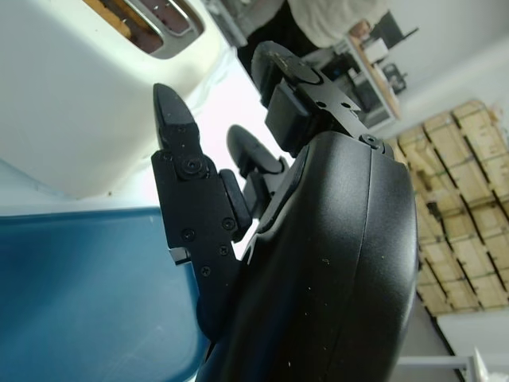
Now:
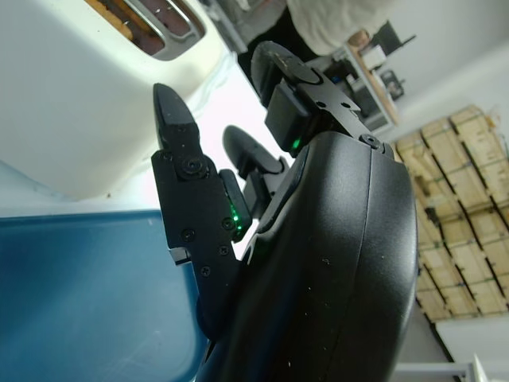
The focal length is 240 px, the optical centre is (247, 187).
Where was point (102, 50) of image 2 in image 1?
[99, 49]
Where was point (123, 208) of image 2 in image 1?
[124, 205]
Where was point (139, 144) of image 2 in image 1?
[138, 143]
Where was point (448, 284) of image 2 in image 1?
[449, 278]
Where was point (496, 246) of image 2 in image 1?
[498, 240]
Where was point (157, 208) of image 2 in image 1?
[158, 206]
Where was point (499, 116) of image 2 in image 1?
[502, 110]
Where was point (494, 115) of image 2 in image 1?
[497, 109]
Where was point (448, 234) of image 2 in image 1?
[450, 228]
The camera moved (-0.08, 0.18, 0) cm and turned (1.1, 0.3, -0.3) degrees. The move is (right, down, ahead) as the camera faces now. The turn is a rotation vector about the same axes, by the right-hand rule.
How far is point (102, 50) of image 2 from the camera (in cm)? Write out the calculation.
In image 1: (99, 49)
Lens distortion: small
With the camera's turn undone = (99, 49) rotated by (-1.1, -0.3, 0.3) degrees = (100, 54)
Parallax in y = 54 - 50 = 4 px, too small to triangulate
Depth by eye: about 10.7 cm
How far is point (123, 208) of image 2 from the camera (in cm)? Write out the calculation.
In image 1: (124, 205)
Lens distortion: small
With the camera's turn undone = (124, 205) rotated by (-1.1, -0.3, 0.3) degrees = (122, 209)
Parallax in x = 122 - 123 = -1 px, too small to triangulate
Depth by eye: about 24.3 cm
